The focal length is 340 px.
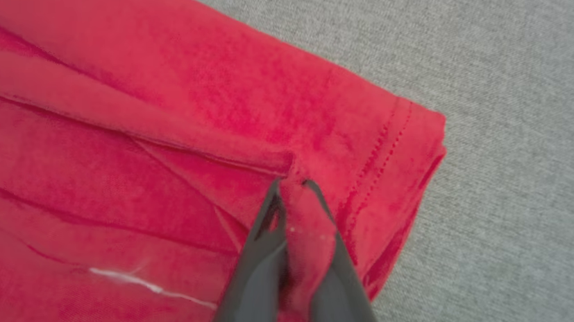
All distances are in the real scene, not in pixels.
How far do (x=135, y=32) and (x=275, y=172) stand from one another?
0.260ft

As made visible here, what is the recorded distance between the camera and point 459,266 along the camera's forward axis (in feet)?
0.410

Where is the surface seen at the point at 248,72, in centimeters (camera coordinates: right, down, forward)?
(-1.5, -3.4, 12.9)

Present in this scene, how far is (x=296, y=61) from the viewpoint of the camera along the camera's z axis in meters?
0.129

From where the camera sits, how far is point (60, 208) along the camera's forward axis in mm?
124

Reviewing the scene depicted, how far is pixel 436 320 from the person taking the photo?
122mm

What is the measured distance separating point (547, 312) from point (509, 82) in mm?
90

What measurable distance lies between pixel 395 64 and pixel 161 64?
0.094 metres

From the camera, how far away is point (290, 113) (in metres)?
0.125

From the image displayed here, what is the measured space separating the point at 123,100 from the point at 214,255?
66 mm

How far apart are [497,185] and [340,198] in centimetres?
6.5

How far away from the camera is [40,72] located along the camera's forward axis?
12.7 cm

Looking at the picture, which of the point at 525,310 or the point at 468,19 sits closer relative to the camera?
the point at 525,310

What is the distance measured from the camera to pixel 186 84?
0.128 metres

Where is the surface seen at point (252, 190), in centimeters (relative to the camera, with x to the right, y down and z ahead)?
(-1.2, 1.0, 11.8)

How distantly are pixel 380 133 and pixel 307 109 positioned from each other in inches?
1.08

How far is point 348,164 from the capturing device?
0.385 feet

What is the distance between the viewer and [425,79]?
140 mm

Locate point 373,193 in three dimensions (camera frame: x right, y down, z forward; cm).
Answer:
(2.9, 1.1, 11.4)
